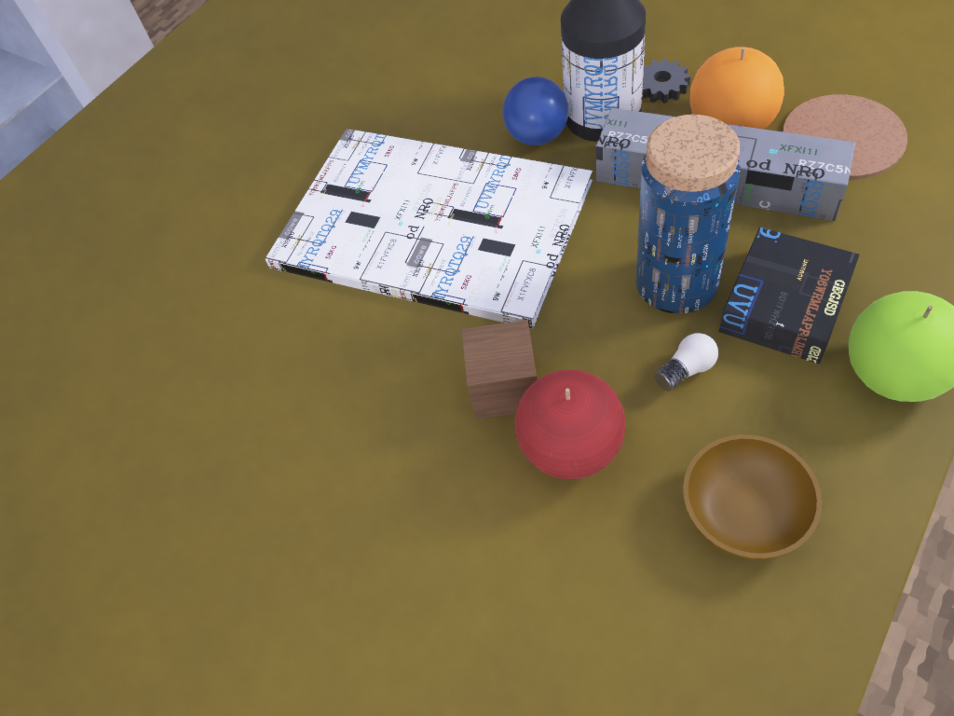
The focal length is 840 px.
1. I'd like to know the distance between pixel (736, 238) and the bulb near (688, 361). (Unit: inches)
5.4 inches
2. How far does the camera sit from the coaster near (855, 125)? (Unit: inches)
27.6 inches
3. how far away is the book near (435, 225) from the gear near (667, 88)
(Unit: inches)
9.8 inches
